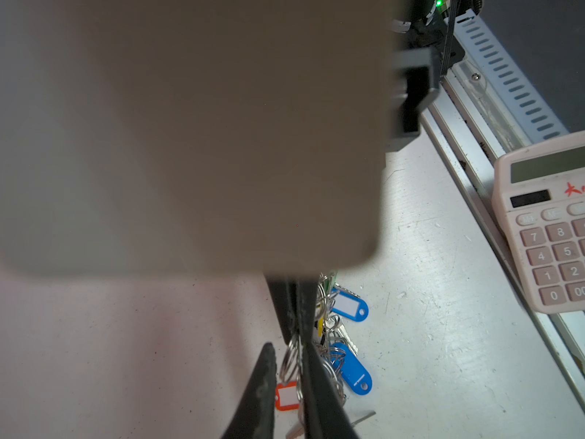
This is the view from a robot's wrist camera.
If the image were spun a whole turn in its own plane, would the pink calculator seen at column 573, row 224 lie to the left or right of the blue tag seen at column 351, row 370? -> Right.
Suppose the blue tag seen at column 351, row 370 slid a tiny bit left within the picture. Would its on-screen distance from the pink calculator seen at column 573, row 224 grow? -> Yes.
